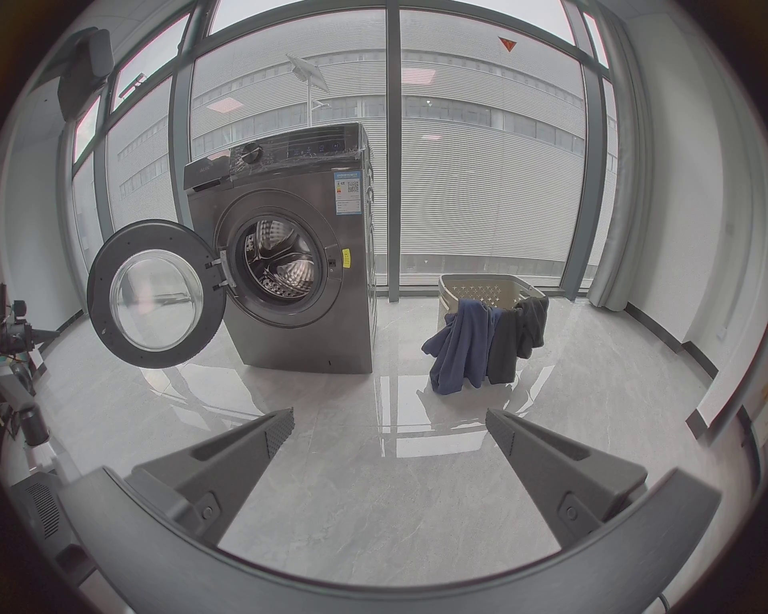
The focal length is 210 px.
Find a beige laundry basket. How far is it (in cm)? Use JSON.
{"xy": [502, 291], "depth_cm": 86.2}
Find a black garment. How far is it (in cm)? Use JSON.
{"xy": [518, 333], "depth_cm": 63.4}
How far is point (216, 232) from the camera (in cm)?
53.4
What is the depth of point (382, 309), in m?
1.30
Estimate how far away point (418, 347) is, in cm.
97.9
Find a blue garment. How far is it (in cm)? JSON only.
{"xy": [460, 348], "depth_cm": 63.2}
